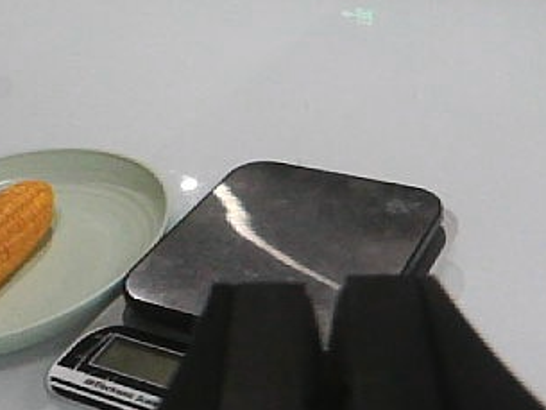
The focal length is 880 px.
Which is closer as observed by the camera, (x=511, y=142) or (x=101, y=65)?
(x=511, y=142)

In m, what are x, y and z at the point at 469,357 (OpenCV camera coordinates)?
(0.021, 0.016, 0.095)

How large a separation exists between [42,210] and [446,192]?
0.253 m

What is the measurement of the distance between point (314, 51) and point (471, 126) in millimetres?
204

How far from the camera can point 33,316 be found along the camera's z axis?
1.624 feet

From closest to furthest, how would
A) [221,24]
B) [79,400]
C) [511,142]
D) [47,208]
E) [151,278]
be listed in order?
[79,400] < [151,278] < [47,208] < [511,142] < [221,24]

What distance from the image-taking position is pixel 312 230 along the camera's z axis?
48.2cm

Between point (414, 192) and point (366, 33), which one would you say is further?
point (366, 33)

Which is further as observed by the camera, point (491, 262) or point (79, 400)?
point (491, 262)

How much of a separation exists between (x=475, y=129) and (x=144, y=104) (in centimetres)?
27.5

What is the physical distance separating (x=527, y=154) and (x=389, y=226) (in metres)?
0.171

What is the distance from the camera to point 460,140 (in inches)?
24.60

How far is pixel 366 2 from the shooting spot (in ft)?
2.888

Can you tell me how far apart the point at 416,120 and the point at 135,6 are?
16.45 inches

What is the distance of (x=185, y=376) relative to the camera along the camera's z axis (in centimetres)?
9.5

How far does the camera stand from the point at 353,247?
46.4 centimetres

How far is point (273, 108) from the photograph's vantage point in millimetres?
703

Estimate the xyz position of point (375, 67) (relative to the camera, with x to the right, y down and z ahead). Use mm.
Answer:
(88, -118, 748)

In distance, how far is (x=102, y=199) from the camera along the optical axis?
23.26 inches

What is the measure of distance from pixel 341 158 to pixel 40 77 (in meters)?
0.329

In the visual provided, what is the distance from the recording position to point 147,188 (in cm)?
57.2

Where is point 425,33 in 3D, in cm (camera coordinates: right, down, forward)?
(14.0, -15.8, 79.6)

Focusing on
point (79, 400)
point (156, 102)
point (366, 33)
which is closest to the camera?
point (79, 400)
